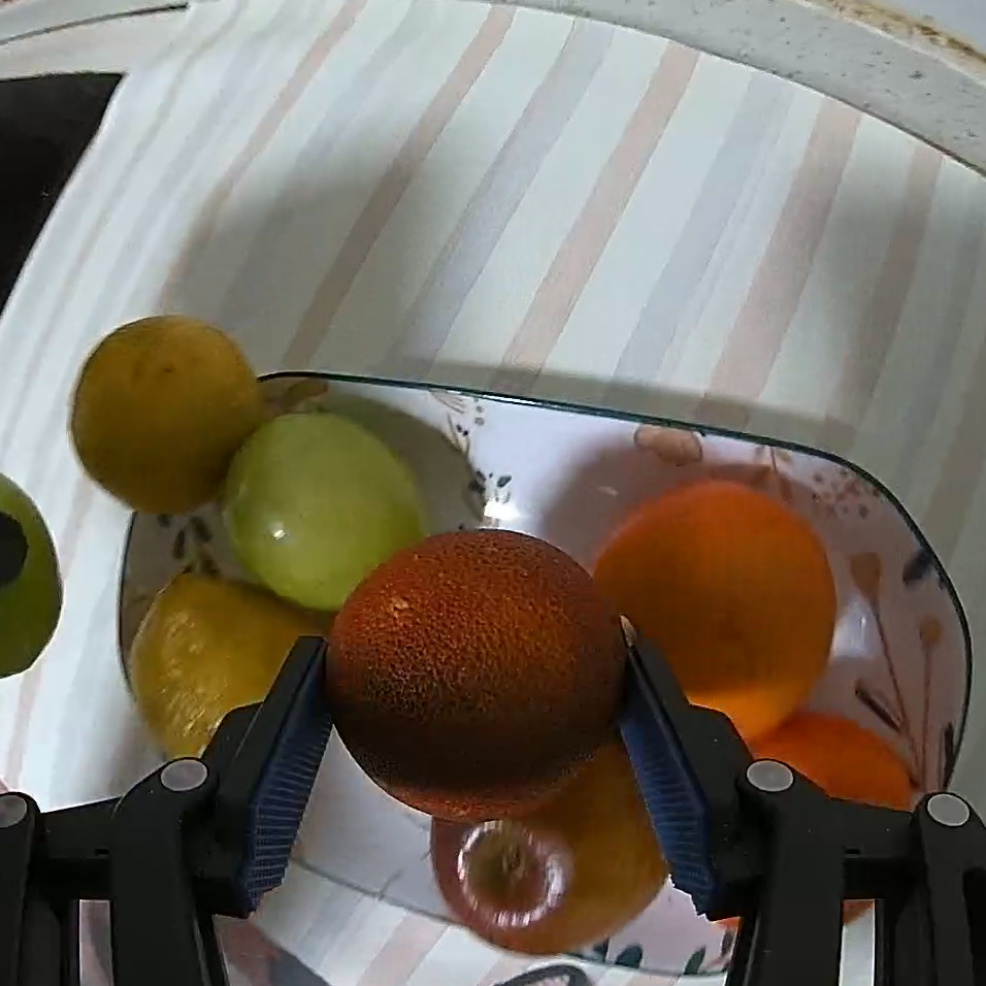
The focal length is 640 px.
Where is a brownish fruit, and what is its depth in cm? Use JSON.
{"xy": [475, 655], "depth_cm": 9.4}
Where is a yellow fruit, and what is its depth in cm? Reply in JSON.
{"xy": [166, 399], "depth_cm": 15.0}
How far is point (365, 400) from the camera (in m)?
0.18
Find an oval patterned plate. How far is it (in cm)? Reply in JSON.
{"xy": [544, 469], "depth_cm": 17.8}
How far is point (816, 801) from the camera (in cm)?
6.5
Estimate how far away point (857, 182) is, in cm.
17.0
